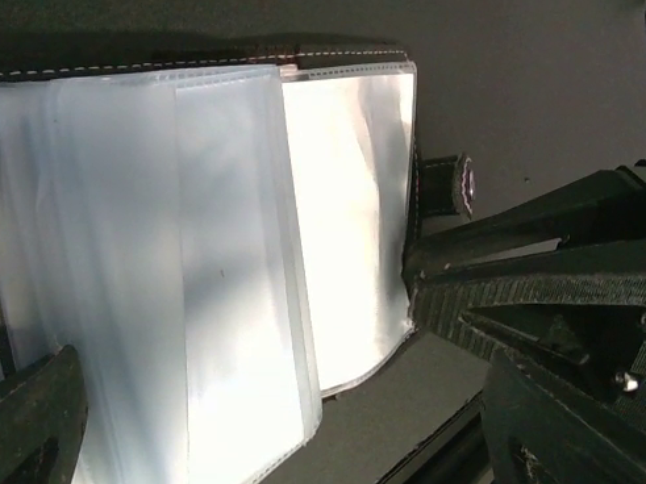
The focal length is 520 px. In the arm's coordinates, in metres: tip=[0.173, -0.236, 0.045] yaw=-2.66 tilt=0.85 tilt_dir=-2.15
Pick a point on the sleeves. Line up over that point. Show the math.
Sleeves: pixel (176, 280)
Spot straight below the gripper: (221, 354)
Gap right in the image ≈ -0.011 m
Gap up in the image ≈ 0.018 m
Image right, in the arm's axes = (cos(yaw), sin(yaw)) = (cos(-2.66), sin(-2.66)) = (-0.886, -0.463)
Image up, in the arm's axes = (-sin(yaw), cos(yaw)) = (0.463, -0.886)
Move = gap right · image right + gap up · image up = -0.011 · (-0.886, -0.463) + 0.018 · (0.463, -0.886) = (0.018, -0.011) m
Target = tip + move = (0.173, -0.236) + (0.018, -0.011) = (0.191, -0.247) m
Length of the move = √(0.018² + (-0.011)²) = 0.021 m
Lined up to begin with (within 0.02 m)? 0.021 ≥ 0.02, so no
